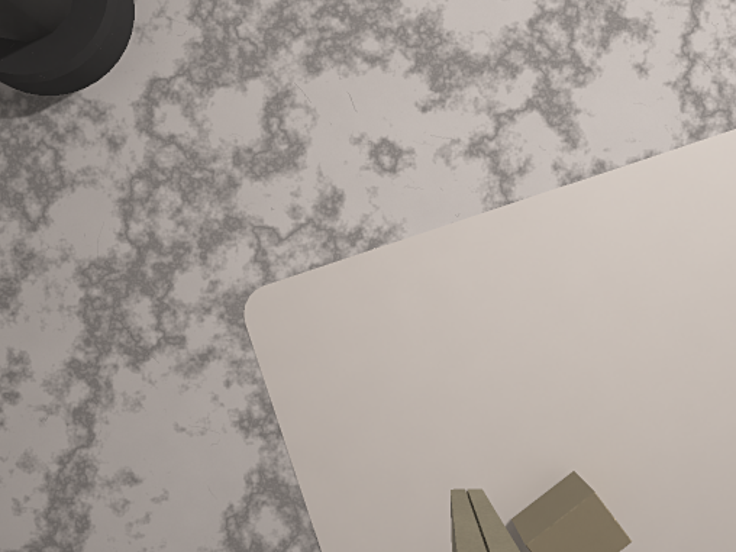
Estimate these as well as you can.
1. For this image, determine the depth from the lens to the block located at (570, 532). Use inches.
9.5 inches
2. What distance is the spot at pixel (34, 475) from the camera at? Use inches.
11.0 inches
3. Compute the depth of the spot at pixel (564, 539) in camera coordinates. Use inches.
9.5 inches
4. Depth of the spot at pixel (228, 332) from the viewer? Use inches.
10.9 inches
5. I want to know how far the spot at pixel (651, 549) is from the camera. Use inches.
10.5 inches
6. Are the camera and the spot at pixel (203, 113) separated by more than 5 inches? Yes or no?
yes
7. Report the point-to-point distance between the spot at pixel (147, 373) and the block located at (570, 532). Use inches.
9.0 inches
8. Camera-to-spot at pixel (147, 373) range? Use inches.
11.0 inches
